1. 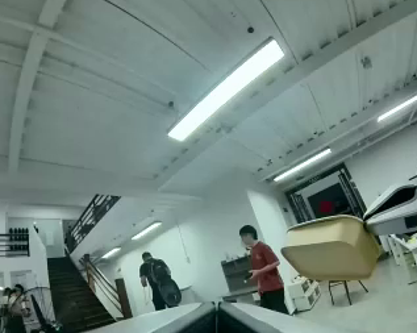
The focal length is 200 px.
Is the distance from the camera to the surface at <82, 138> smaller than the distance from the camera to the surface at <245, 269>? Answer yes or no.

yes

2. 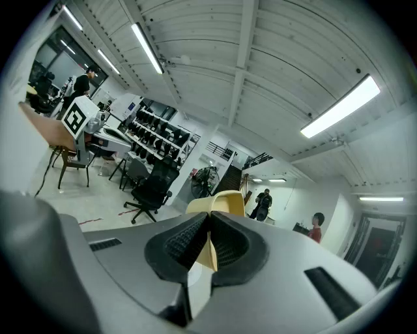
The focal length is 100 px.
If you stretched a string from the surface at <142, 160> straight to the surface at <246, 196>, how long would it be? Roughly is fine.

about 4.4 m

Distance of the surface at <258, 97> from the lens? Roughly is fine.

about 1.6 m

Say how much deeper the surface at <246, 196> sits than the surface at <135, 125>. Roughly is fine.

about 1.8 m

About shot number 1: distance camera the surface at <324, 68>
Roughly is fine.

about 2.2 m

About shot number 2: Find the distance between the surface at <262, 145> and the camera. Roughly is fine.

about 2.6 m

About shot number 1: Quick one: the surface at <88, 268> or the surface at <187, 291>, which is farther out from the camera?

the surface at <88, 268>

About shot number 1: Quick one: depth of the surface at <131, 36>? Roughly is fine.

about 1.4 m

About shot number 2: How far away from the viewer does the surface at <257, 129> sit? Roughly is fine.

about 2.5 m

